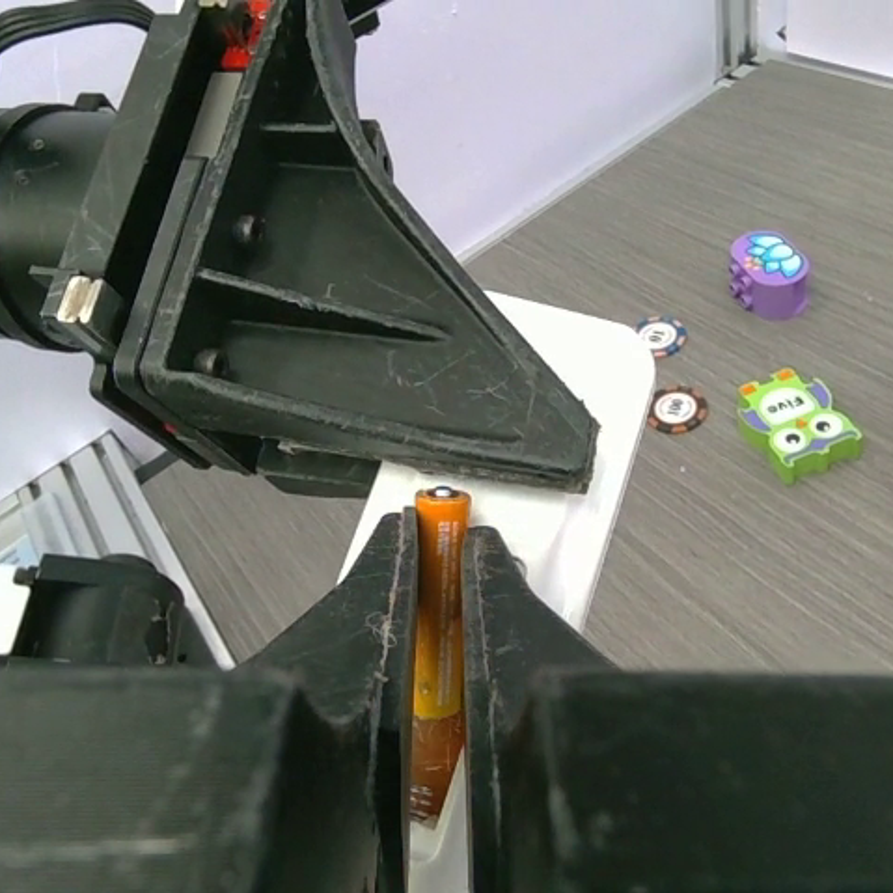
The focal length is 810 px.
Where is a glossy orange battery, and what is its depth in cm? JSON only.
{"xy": [439, 502], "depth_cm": 13.8}
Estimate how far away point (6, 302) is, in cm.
18.2
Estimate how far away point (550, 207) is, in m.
0.71
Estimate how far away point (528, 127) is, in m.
0.76
